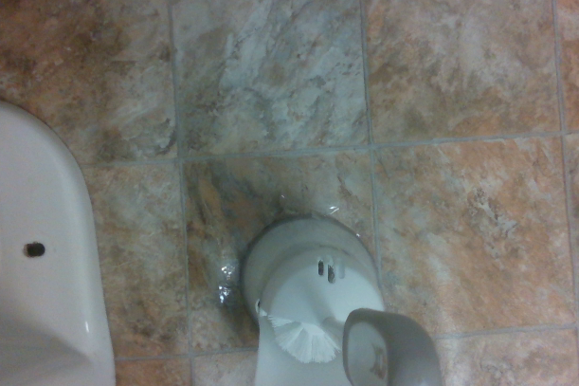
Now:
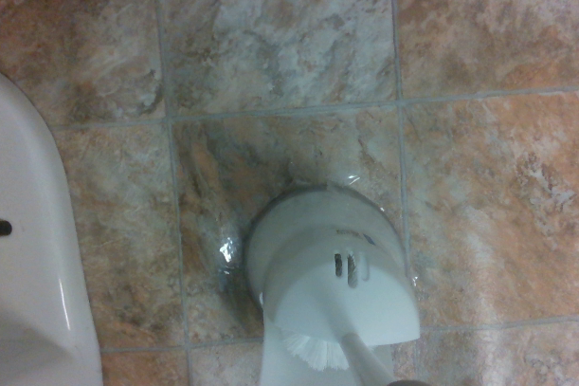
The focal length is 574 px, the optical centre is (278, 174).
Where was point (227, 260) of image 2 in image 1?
[227, 278]
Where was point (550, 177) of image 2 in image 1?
[495, 209]
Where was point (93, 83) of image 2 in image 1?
[118, 129]
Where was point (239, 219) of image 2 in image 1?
[237, 243]
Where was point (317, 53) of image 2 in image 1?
[304, 106]
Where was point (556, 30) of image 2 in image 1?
[496, 90]
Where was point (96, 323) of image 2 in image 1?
[112, 335]
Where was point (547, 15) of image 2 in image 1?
[488, 78]
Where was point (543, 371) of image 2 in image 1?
[497, 375]
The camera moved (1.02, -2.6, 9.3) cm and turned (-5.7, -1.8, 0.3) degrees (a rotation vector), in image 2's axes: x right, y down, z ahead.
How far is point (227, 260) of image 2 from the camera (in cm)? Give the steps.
Match in image 1: (227, 278)
Lens distortion: small
Corrected for the turn = (227, 278) rotated by (5.7, 1.8, -0.3) degrees = (246, 220)
Shift in y = 220 − 260 = -40 px
Pixels from centre = 220 − 174 = 46 px
Depth = (focal length × move down − pixels from centre × move ahead) / shift = (574 × (-2.6) − 46 × 9.3) / (-40) = (-1492.4 − 427.8) / (-40) = -1920.2 / (-40) = 48.0 cm
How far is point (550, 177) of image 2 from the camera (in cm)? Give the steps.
Match in image 1: (495, 209)
Lens distortion: small
Corrected for the turn = (495, 209) rotated by (5.7, 1.8, -0.3) degrees = (516, 151)
Shift in x = 516 − 550 = -34 px
Pixels from centre = 516 − 278 = 238 px
Depth = (focal length × move right − pixels from centre × move ahead) / shift = (574 × 1.02 − 238 × 9.3) / (-34) = (585.48 − 2213.4) / (-34) = -1627.92 / (-34) = 47.9 cm
